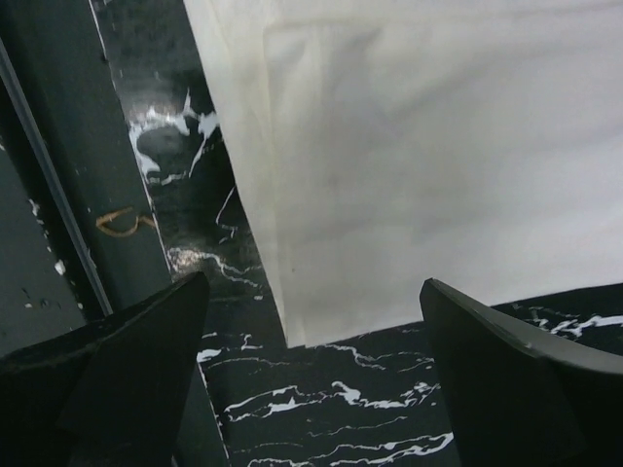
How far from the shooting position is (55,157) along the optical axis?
159 millimetres

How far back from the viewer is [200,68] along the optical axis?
0.440 ft

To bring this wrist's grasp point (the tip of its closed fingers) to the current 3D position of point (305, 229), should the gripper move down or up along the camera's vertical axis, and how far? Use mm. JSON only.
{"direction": "up", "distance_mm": 23}

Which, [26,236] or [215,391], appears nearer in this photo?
[26,236]

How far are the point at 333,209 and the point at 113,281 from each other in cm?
11.4

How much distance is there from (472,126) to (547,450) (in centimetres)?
11.4

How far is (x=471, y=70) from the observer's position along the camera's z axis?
13.7cm

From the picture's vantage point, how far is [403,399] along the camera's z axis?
0.223 metres

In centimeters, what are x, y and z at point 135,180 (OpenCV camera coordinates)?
(-7.9, -2.5, 16.6)

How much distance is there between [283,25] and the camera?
125 mm

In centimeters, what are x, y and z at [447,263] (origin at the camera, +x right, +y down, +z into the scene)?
(6.0, 1.2, 17.2)

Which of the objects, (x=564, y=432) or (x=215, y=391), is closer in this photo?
(x=564, y=432)

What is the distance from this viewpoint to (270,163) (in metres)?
0.147

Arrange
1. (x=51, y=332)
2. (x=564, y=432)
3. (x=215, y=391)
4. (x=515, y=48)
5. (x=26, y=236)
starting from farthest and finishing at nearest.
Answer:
(x=215, y=391) → (x=51, y=332) → (x=26, y=236) → (x=515, y=48) → (x=564, y=432)

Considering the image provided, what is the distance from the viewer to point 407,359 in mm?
208

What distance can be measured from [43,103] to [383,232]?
147 millimetres

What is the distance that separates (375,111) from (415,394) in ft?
0.540

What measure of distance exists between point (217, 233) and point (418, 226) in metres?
0.086

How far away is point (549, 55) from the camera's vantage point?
13.7 centimetres

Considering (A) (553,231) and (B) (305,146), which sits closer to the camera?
(B) (305,146)

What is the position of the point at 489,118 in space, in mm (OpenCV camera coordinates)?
(67, -46, 145)

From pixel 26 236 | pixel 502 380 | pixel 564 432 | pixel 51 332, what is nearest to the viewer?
pixel 564 432

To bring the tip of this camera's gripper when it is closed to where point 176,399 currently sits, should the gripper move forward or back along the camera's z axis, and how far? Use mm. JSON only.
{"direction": "back", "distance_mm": 31}

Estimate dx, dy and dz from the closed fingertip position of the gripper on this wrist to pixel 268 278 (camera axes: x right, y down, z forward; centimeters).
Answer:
(-2.0, -0.1, 2.5)

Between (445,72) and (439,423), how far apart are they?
8.06 inches

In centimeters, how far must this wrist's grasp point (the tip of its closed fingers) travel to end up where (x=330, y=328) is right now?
4.0

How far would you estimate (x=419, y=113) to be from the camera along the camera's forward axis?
14.3 cm
